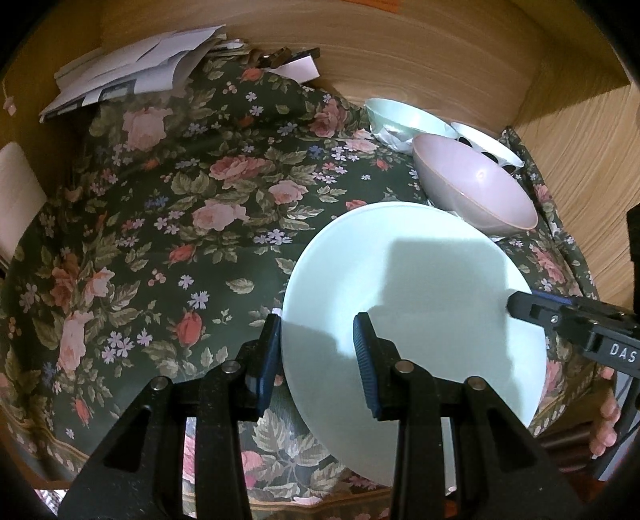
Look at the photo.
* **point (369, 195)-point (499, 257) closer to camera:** point (499, 257)
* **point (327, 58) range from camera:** 278mm
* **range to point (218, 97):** 201mm
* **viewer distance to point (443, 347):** 140mm
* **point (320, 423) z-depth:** 95mm
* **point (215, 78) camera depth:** 185mm
